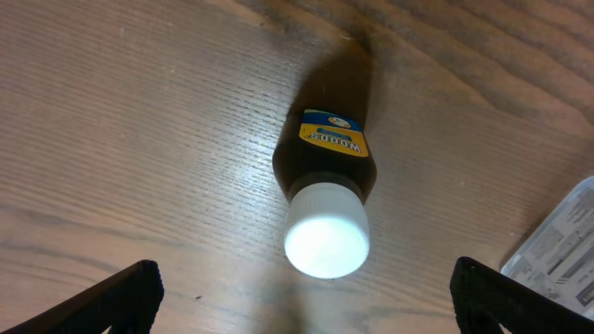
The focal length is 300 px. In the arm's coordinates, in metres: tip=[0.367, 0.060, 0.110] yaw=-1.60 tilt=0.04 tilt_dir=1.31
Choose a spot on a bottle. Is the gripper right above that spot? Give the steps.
Bottle: pixel (322, 160)
Going straight down, the gripper lands at: (297, 251)
Offset right in the picture ≈ 0.009 m
Offset up in the picture ≈ 0.018 m
Picture right, in the arm's axes = (cos(yaw), sin(yaw)) = (cos(-1.60), sin(-1.60)) = (-0.029, -1.000)
Picture up, in the arm's axes = (-sin(yaw), cos(yaw)) = (1.000, -0.029)
Move = offset right × picture right + offset up × picture up = 0.009 × (-0.029, -1.000) + 0.018 × (1.000, -0.029) = (0.018, -0.010) m
Goal = tip + move = (0.367, 0.060) + (0.018, -0.010) = (0.385, 0.050) m
Distance to move = √(0.018² + (-0.010)²) = 0.021 m
Lined up (within 0.02 m)? 0.021 ≥ 0.02, so no
